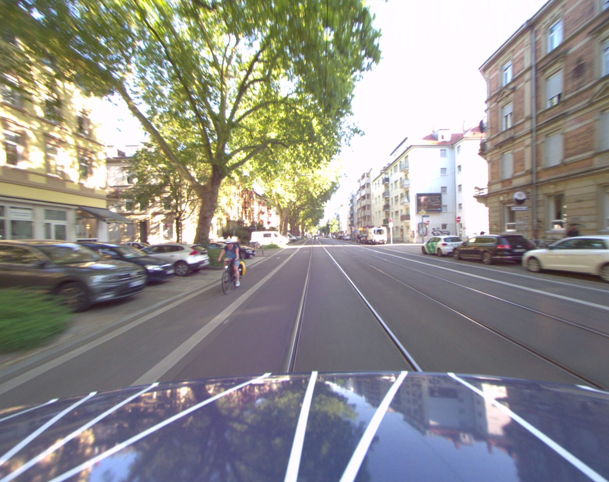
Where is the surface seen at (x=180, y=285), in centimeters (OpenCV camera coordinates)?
(-482, 173, 1063)

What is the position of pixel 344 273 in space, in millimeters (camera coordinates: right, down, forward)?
(1758, 1398, 11337)

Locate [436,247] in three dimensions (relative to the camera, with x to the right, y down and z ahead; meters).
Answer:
(9.39, 0.43, 18.21)

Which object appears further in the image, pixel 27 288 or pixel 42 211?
pixel 42 211

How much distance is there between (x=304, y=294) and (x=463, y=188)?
3676 centimetres

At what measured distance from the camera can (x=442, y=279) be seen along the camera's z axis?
9.41m

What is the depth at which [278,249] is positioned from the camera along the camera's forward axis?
3275 centimetres

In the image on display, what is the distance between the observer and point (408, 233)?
41017 mm

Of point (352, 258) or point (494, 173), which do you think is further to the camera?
point (494, 173)

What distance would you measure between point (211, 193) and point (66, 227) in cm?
1187

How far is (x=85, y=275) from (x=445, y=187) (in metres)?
41.8

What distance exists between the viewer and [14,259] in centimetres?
633

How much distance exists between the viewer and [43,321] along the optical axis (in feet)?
16.0

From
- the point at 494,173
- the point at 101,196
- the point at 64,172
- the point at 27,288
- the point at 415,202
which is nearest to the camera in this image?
the point at 27,288

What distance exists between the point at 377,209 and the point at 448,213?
23.3 m

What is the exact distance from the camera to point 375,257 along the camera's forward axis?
18194 mm

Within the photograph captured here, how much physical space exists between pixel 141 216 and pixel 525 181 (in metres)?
41.6

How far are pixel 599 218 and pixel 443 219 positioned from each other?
25.3 metres

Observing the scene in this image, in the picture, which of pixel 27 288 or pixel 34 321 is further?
pixel 27 288

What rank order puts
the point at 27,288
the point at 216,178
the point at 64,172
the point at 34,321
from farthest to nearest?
1. the point at 64,172
2. the point at 216,178
3. the point at 27,288
4. the point at 34,321

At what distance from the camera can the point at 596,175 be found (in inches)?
517

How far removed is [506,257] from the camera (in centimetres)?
1177

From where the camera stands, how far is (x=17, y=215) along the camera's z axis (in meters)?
16.1
